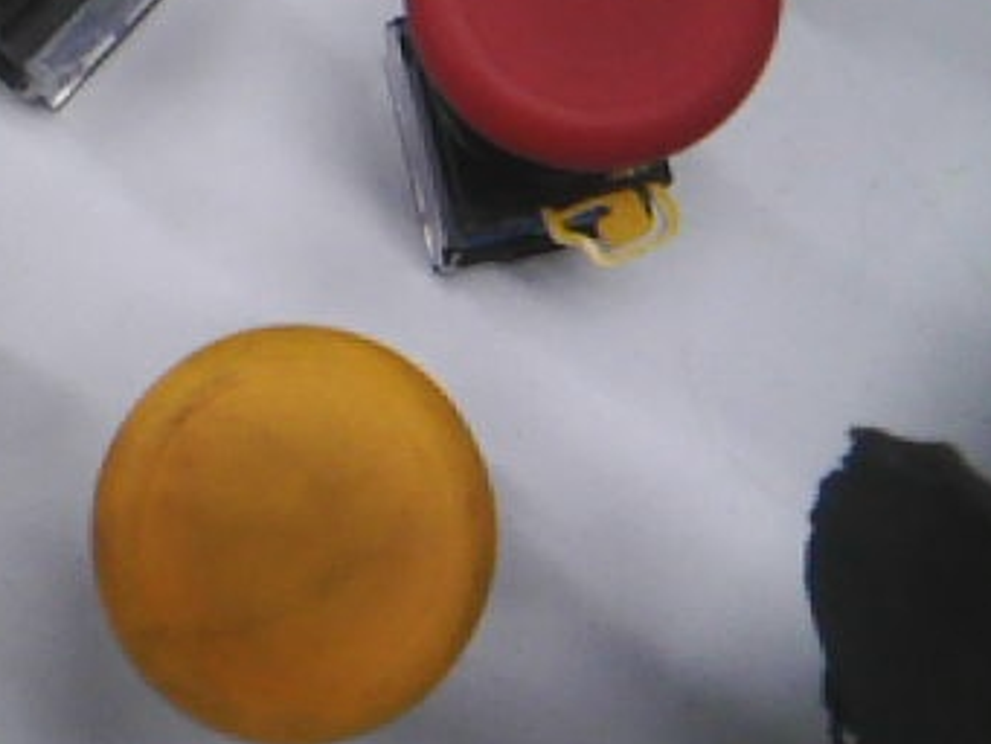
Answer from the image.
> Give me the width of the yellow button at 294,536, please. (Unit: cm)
3.7 cm
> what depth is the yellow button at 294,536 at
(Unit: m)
0.131 m
